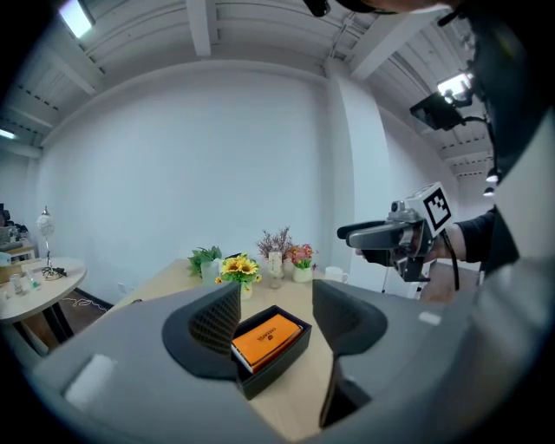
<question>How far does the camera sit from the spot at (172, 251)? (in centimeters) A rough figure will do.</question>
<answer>91 centimeters</answer>
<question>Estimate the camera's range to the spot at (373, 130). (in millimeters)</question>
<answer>973 millimeters</answer>
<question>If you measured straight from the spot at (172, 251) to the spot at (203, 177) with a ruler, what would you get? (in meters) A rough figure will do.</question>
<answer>0.67 meters</answer>
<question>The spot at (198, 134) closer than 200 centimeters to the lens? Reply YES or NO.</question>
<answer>YES</answer>
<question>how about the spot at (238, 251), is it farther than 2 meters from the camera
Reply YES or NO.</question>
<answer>NO</answer>
